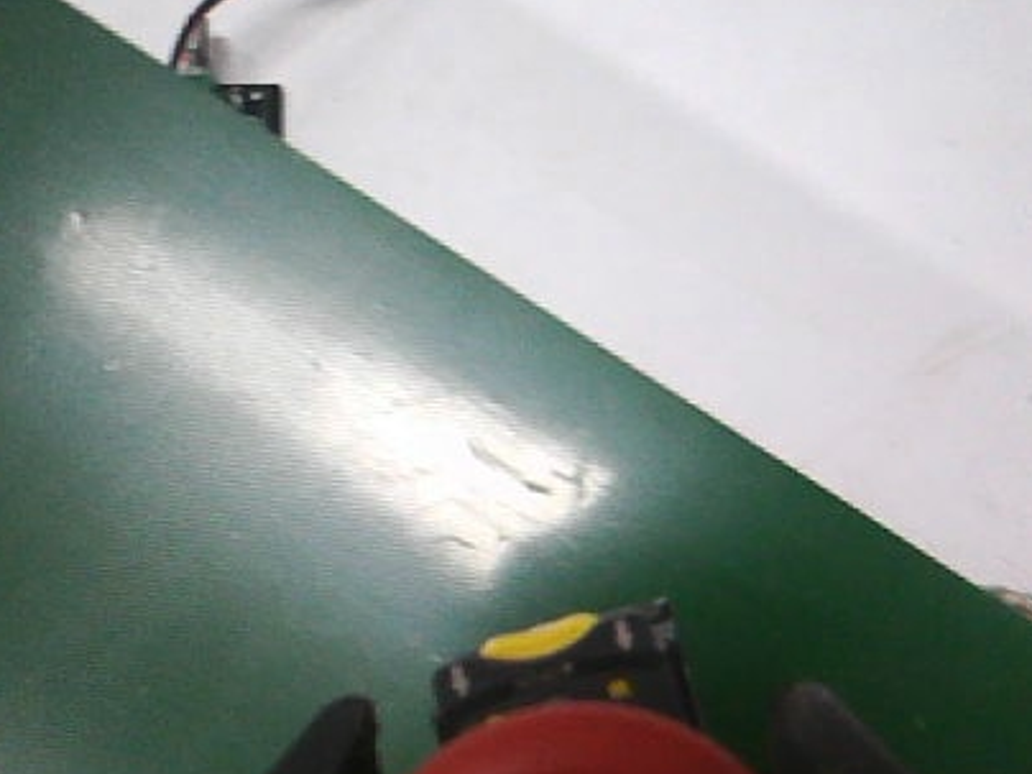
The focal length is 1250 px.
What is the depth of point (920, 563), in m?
0.24
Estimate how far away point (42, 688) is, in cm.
23.9
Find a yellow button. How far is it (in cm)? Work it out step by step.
Pixel: (540, 642)
Edge pixels: (484, 657), (597, 623)
Apparent size = sqrt((597 - 484)**2 + (657 - 623)**2) = 118 px
True size ~ 1.1 cm
Depth = focal length * true size / apparent size = 1250 * 1.1 / 118 = 11.7 cm
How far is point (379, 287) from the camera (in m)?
0.25
